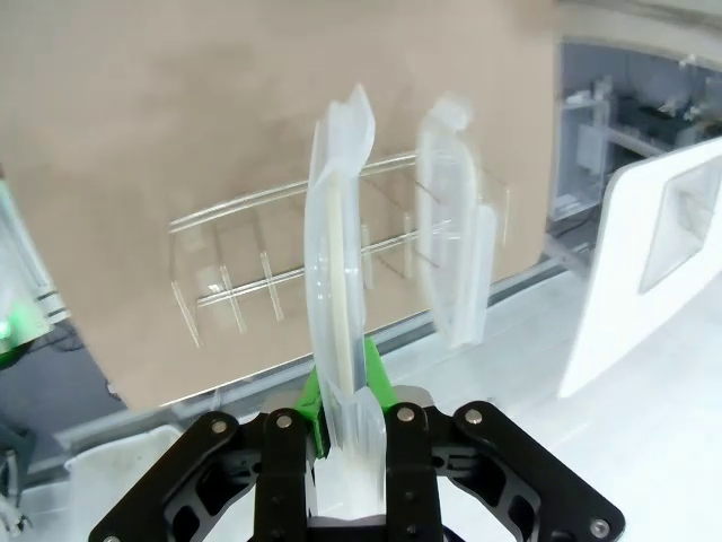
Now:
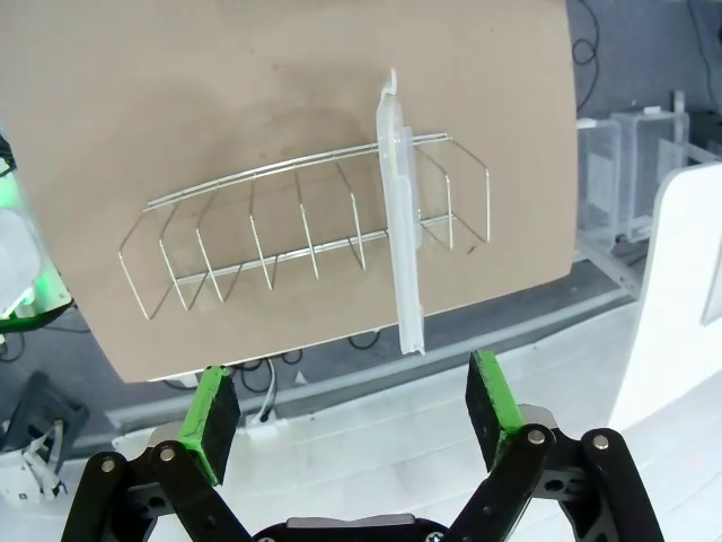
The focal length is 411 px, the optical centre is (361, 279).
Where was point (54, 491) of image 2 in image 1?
[19, 526]
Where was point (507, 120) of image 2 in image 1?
[501, 135]
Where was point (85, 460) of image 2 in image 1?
[40, 487]
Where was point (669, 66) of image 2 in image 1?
[592, 56]
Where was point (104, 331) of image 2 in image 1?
[114, 362]
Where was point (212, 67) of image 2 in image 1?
[248, 80]
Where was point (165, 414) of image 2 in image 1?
[116, 428]
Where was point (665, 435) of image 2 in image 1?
[604, 395]
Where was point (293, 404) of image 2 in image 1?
[242, 402]
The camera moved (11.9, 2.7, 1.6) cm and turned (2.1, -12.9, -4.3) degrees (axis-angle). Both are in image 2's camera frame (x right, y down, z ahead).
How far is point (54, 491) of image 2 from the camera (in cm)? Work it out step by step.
Match in image 1: (19, 526)
Lens distortion: too large to triangulate
Depth by eye ≈ 114.3 cm
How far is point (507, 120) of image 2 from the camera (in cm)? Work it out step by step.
Match in image 1: (501, 135)
Lens distortion: too large to triangulate
Depth by eye ≈ 37.8 cm
